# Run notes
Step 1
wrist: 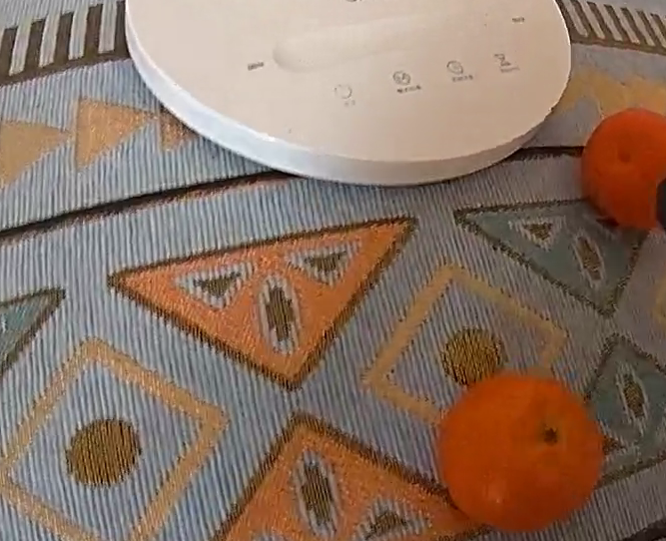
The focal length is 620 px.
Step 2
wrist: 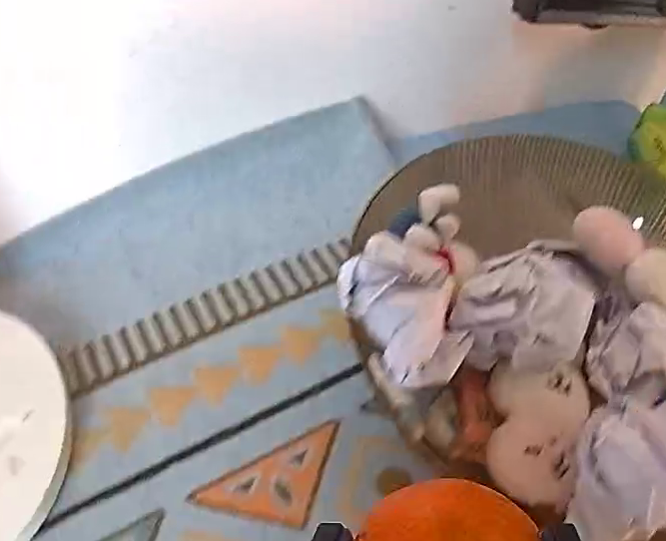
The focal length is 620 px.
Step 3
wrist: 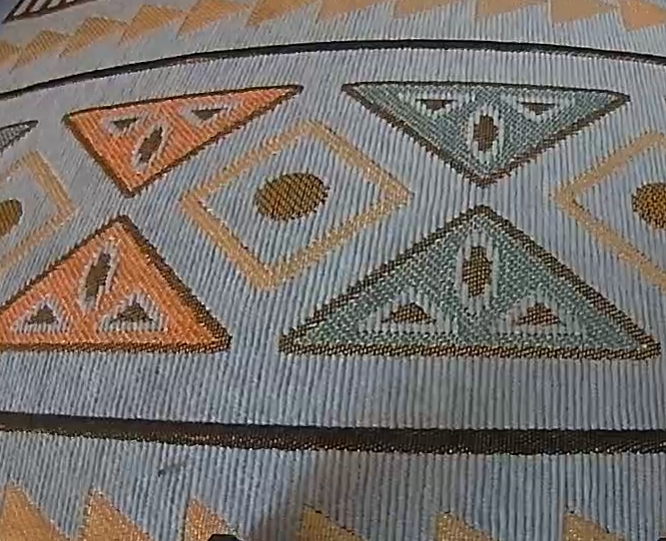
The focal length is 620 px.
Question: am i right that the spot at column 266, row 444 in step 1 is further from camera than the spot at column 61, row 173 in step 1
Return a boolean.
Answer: false

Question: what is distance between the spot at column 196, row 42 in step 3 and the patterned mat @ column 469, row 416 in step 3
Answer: It comes to 16.5 centimetres.

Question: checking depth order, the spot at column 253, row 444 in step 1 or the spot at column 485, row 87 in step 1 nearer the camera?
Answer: The spot at column 253, row 444 in step 1 is nearer the lens.

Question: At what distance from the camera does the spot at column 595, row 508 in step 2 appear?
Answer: The camera is 20.7 centimetres from the spot at column 595, row 508 in step 2.

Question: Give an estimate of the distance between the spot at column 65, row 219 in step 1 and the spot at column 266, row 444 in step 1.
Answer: Straight line: 8.4 centimetres.

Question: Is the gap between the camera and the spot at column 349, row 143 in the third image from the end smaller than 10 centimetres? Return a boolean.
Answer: false

